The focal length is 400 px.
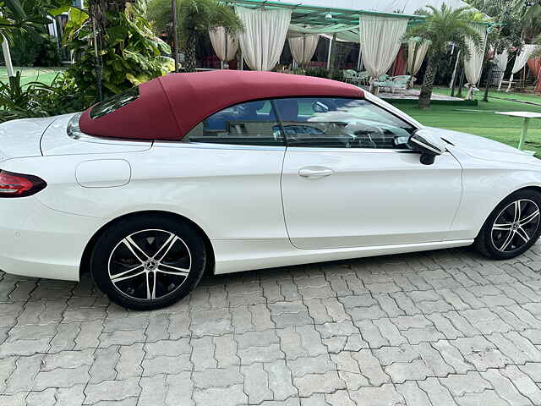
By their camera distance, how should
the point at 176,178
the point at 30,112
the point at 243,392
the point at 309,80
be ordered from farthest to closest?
the point at 30,112, the point at 309,80, the point at 176,178, the point at 243,392

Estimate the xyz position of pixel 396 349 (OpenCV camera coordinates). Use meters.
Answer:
(0.75, 0.87, 2.39)

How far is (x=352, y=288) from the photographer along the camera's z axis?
9.89 ft

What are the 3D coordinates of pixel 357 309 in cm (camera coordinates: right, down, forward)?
(60, 74, 276)

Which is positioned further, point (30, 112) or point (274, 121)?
point (30, 112)

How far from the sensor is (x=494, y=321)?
8.84 ft

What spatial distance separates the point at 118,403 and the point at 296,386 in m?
0.88

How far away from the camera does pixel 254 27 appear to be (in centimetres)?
1334

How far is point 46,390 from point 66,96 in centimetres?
463

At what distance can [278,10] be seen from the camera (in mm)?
13320

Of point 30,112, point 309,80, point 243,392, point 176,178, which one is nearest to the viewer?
point 243,392

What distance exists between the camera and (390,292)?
2.99 meters

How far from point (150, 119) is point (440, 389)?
2.27 m

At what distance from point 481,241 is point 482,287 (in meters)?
0.44

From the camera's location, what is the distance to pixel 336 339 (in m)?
2.45

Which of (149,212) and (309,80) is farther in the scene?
(309,80)

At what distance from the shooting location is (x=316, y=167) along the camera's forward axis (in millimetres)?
2648

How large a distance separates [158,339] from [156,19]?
35.9 feet

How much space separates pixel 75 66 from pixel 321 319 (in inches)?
188

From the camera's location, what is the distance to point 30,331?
7.89ft

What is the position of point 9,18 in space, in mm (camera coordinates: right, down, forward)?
(-2871, -2034, 4414)

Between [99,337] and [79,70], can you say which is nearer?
[99,337]

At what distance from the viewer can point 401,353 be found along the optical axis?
2.35 metres
